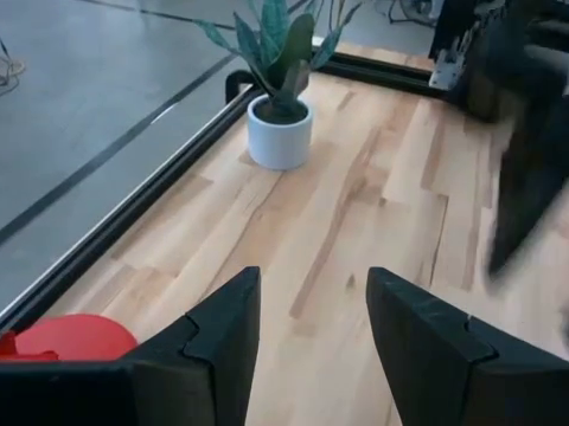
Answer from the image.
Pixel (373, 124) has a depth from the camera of 54.8cm.
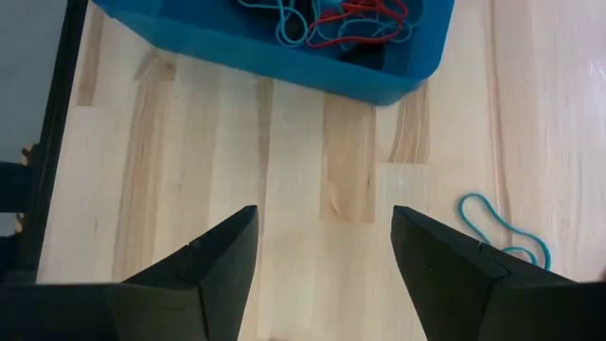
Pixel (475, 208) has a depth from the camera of 23.7cm.
